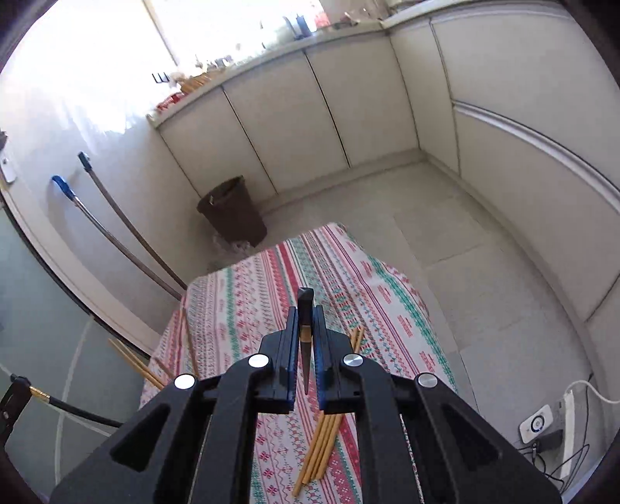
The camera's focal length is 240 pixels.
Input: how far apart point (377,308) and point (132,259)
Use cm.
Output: approx. 65.9 centimetres
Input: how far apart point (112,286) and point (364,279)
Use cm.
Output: approx. 69.8 centimetres
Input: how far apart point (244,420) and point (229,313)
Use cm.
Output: approx. 45.5 centimetres
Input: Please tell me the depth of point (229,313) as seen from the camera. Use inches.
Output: approx. 18.8 inches
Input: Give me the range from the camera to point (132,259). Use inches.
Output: approx. 22.3 inches
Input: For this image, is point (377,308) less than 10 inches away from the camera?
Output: no
